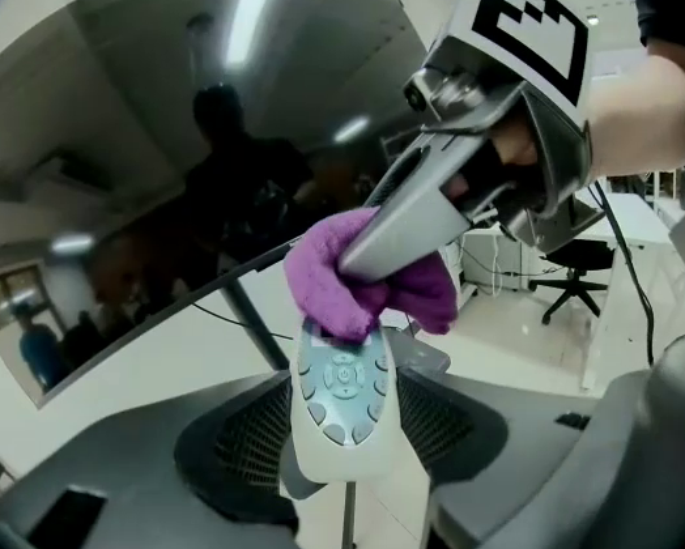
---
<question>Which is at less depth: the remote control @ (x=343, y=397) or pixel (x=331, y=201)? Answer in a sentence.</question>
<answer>The remote control @ (x=343, y=397) is nearer.</answer>
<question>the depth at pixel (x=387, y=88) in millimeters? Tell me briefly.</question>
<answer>Approximately 333 millimeters.</answer>
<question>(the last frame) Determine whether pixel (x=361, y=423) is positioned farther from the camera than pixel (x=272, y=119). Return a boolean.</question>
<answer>False</answer>
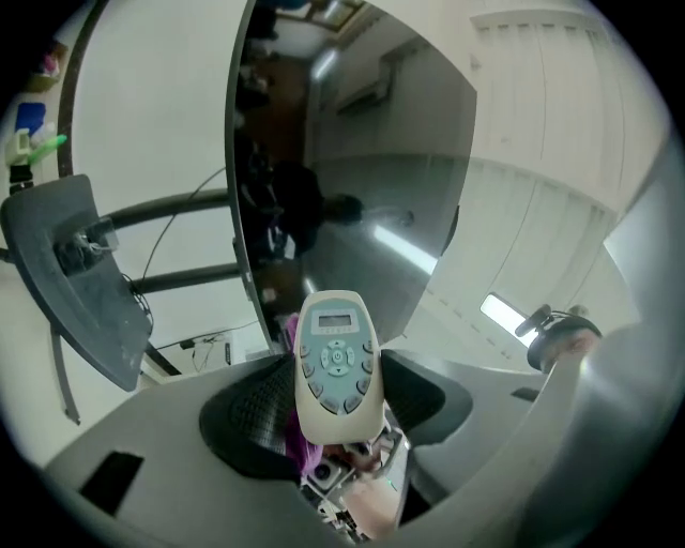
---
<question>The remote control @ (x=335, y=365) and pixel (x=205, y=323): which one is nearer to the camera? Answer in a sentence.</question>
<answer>It looks like the remote control @ (x=335, y=365) is nearer.</answer>
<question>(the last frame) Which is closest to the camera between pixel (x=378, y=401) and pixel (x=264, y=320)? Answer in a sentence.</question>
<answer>Pixel (x=378, y=401) is closest.</answer>
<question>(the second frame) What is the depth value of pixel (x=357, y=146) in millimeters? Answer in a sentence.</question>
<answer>It's about 257 millimeters away.</answer>
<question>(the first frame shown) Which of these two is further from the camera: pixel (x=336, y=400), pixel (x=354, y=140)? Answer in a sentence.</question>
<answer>Pixel (x=354, y=140) sits farther back.</answer>
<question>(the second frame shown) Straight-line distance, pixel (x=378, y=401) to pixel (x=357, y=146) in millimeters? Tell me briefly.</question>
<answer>Close to 363 millimeters.</answer>
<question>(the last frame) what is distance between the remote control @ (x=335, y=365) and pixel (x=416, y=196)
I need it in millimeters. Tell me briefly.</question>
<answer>approx 440 millimeters</answer>
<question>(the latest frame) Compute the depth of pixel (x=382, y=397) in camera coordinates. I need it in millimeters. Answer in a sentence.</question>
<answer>It's roughly 93 millimeters from the lens.</answer>
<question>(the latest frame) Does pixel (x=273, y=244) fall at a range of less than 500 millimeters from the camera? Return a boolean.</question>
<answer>True</answer>
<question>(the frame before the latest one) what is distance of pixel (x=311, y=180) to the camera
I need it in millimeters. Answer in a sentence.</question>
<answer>It's about 300 millimeters away.</answer>
